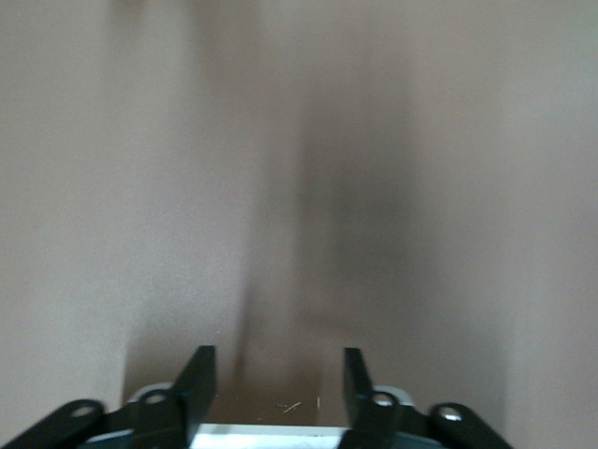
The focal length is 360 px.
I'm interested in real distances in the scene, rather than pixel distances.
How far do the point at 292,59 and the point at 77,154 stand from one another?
21.6 centimetres

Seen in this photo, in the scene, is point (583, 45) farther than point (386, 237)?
Yes

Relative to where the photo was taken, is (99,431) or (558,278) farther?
(558,278)

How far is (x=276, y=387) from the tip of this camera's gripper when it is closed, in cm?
18.2

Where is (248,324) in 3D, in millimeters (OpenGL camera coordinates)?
(-49, -86, -327)

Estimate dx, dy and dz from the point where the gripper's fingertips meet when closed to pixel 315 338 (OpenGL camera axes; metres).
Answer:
(0.023, -0.039, -0.171)

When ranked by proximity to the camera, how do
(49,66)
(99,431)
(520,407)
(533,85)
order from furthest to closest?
(533,85), (520,407), (49,66), (99,431)

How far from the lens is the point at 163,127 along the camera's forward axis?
0.328 m

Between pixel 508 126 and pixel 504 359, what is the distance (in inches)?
9.46

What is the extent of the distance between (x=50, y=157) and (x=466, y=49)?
0.418 metres

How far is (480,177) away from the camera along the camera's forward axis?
0.371 m

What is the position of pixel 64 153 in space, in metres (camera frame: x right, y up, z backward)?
(-0.207, 0.065, -0.314)

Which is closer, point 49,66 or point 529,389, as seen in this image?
point 49,66

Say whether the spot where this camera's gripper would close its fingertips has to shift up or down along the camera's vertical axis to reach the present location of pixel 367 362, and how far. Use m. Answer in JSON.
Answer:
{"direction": "down", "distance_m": 0.064}

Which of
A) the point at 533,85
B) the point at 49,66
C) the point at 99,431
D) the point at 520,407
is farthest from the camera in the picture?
the point at 533,85

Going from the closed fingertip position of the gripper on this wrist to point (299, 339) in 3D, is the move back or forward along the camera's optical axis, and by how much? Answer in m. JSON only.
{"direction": "forward", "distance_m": 0.168}

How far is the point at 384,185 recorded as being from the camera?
355 mm

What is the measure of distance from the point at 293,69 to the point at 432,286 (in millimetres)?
251

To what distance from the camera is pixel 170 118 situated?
1.082ft

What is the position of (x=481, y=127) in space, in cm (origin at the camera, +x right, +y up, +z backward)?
(18.7, 10.5, -37.5)

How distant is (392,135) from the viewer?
1.183ft

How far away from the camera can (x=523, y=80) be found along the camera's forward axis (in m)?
0.386

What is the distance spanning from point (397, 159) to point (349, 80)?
91 mm

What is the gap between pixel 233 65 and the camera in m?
0.342

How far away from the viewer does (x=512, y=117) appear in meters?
0.381

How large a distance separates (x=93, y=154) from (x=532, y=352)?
0.461 meters

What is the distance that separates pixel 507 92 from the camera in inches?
15.06
